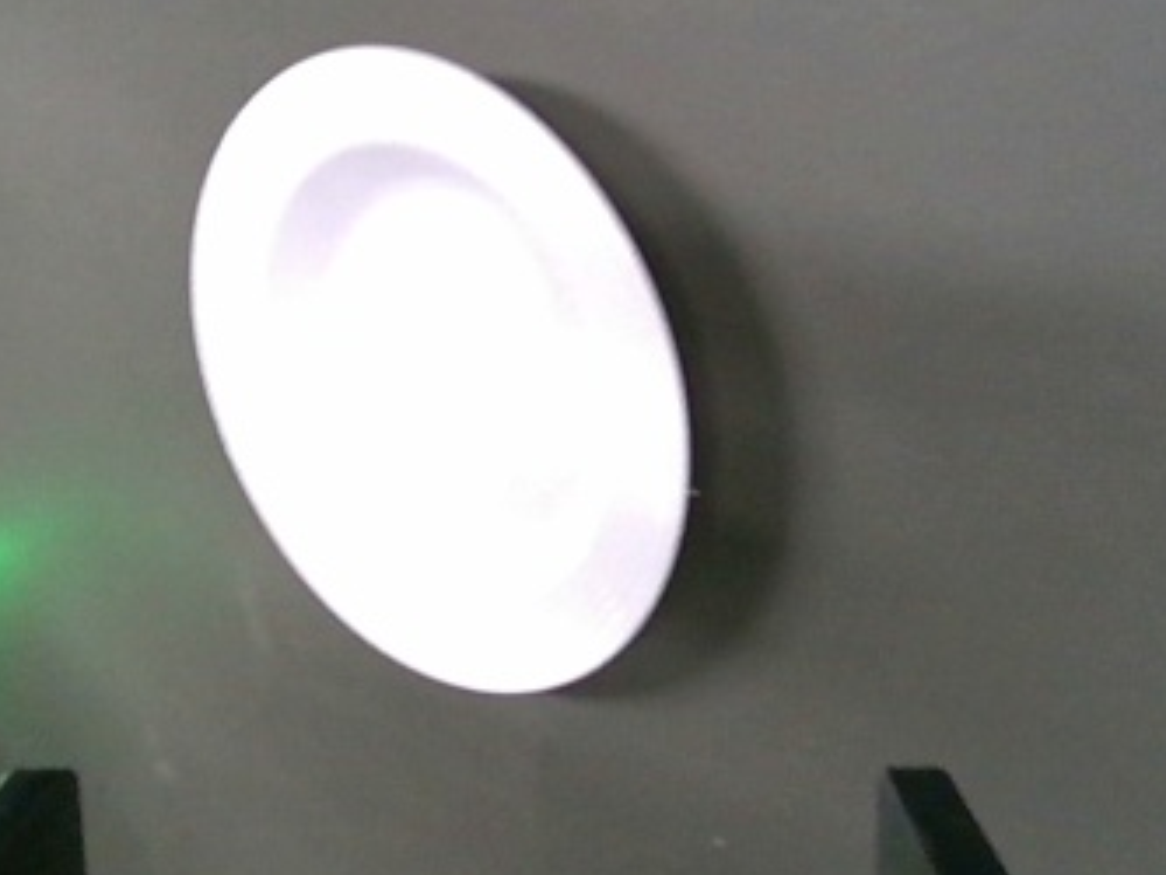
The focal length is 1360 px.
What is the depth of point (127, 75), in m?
0.550
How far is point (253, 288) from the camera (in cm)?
48.7
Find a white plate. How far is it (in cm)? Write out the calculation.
Position in the image: (435, 365)
Endpoints: (291, 70), (594, 674)
Size in pixels = √((594 - 291)² + (674 - 70)²) = 676 px
True size ≈ 21.5 cm
Depth = focal length · true size / size in pixels = 1360 · 21.5 / 676 = 43.3 cm
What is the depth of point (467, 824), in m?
0.543
